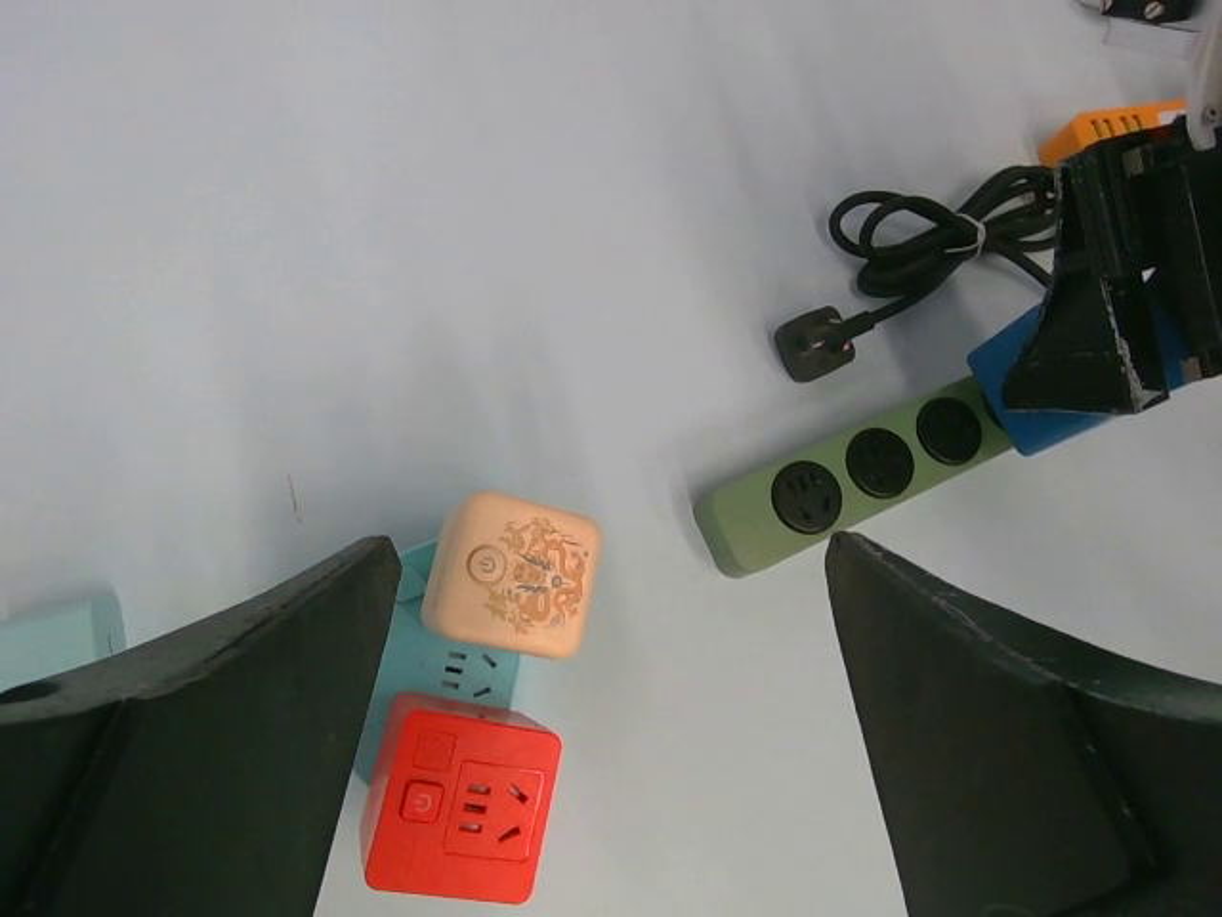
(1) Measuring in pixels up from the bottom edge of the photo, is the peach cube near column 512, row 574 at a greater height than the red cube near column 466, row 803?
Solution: yes
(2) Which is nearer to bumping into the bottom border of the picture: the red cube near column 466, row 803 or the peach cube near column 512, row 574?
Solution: the red cube
